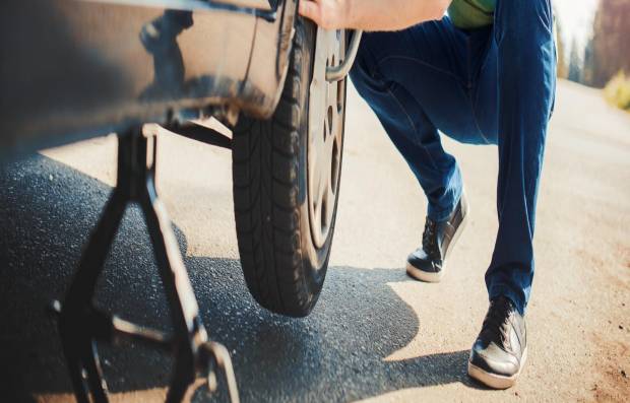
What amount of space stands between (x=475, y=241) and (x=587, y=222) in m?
1.06

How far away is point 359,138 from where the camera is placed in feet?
13.8

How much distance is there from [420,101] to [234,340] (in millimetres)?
1013

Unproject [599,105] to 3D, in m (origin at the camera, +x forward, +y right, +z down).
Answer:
(14.33, 6.09, -2.07)

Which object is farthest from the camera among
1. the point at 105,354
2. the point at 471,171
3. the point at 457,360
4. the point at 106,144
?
the point at 471,171

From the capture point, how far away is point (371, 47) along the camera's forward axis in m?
2.04

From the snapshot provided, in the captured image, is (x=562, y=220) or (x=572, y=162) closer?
(x=562, y=220)

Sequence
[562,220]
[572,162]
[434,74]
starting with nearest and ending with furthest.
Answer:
[434,74]
[562,220]
[572,162]

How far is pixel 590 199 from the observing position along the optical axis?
158 inches

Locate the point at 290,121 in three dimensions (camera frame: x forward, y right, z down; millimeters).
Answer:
(1142, -43, -137)

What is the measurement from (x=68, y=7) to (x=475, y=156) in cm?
431

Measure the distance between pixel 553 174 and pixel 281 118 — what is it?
3878 mm

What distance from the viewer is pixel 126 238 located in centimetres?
177

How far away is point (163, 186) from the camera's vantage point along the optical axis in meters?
2.32

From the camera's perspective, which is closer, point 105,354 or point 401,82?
point 105,354

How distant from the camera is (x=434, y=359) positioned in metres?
1.58

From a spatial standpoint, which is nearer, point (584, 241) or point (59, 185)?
point (59, 185)

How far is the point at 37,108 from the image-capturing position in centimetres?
58

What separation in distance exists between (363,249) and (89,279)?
1486 mm

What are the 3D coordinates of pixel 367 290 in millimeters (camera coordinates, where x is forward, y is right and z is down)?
(1892, 148, 253)

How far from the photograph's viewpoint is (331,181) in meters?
1.66

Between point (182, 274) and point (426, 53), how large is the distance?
1.40 m

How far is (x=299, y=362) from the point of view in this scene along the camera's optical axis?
4.58 ft
